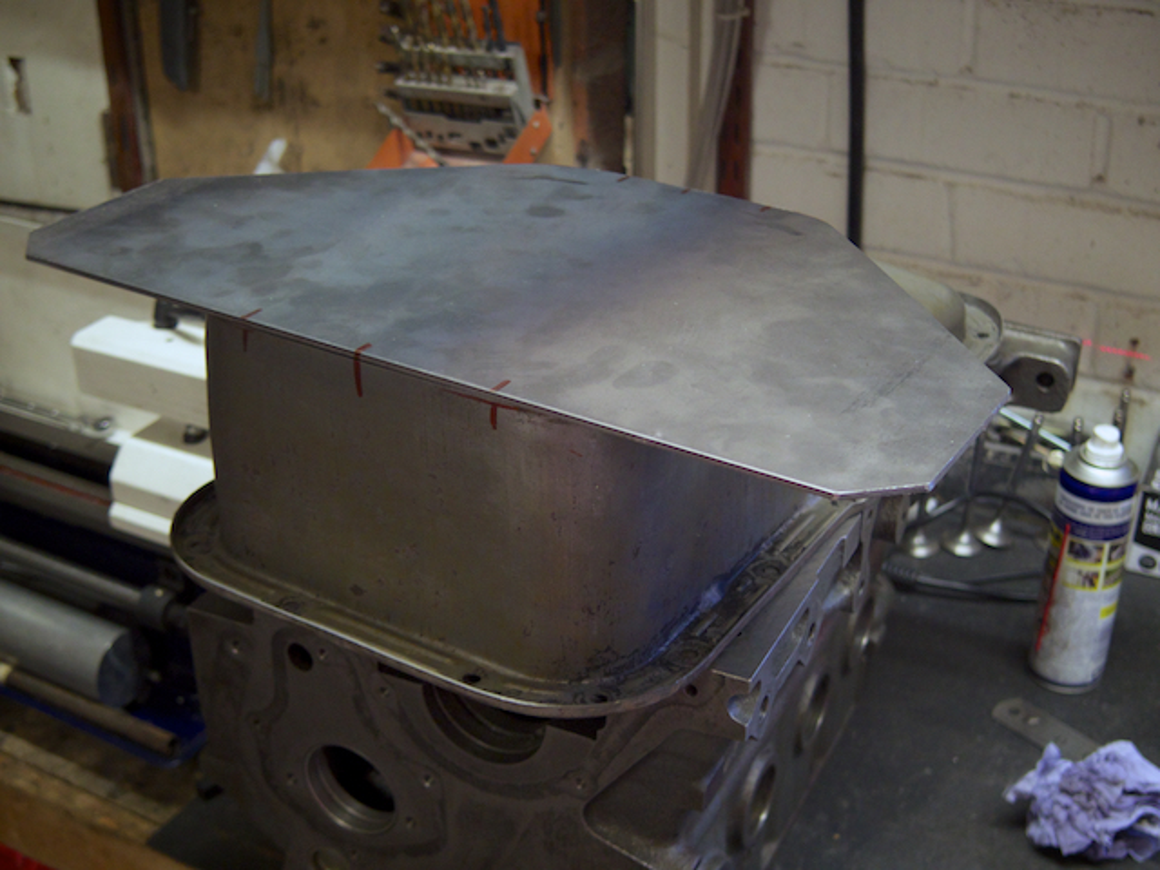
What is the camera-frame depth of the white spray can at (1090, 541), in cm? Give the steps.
Edges: (1105, 424), (1062, 691)
Real size across the line of sight ≈ 19.3 cm
Size in pixels = √((1105 - 1062)² + (691 - 424)²) = 270 px
Focal length ≈ 1580 px
Distance = focal length × real size / size in pixels = 1580 × 19.3 / 270 = 112.9 cm
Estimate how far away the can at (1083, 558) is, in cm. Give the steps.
Edges: (1107, 425), (1063, 692)
Real size across the line of sight ≈ 19.2 cm
Size in pixels = √((1107 - 1063)² + (692 - 425)²) = 271 px
Distance = focal length × real size / size in pixels = 1580 × 19.2 / 271 = 111.9 cm
